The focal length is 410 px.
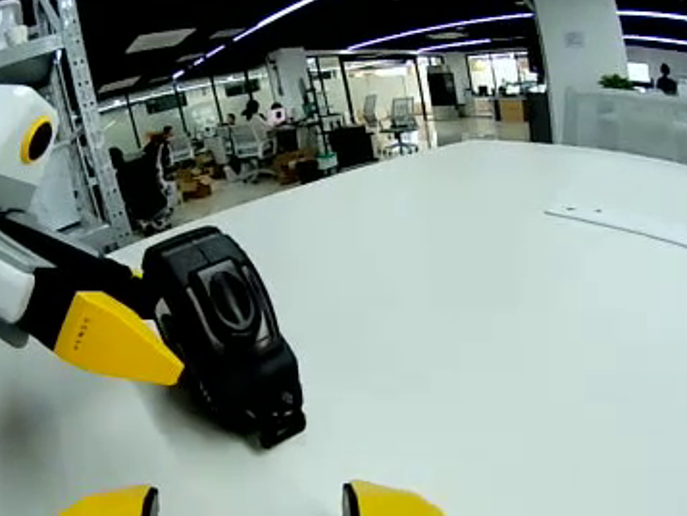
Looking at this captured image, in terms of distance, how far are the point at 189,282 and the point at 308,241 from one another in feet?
0.87

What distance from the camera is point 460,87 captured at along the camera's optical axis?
577.4cm

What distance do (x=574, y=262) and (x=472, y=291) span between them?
10.4cm

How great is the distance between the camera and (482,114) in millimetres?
5624

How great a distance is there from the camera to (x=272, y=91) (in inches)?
213.39

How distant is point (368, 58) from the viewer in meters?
5.59

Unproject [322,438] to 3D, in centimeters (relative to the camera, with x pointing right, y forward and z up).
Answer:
(-0.7, 16.5, -7.8)

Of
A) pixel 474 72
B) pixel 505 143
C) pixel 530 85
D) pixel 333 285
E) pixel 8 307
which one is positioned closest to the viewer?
pixel 8 307

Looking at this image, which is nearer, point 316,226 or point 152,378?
point 152,378

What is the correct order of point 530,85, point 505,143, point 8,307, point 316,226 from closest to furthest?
point 8,307
point 316,226
point 505,143
point 530,85

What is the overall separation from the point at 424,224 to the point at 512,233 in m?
0.10

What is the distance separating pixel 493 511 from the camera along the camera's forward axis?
0.12 m

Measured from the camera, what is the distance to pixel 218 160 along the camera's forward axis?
17.362ft

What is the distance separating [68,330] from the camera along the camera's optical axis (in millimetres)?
121

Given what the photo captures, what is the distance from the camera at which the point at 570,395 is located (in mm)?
165

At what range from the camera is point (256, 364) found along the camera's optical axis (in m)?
0.17

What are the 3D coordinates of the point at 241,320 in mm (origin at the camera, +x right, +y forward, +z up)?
(-41, 161, -25)

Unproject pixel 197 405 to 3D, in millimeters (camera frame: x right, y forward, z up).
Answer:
(-74, 192, -77)

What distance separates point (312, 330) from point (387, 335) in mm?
49

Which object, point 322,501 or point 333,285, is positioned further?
point 333,285

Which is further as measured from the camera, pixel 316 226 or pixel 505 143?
pixel 505 143

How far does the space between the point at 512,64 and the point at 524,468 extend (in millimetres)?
6347

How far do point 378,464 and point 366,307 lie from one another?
0.13 m
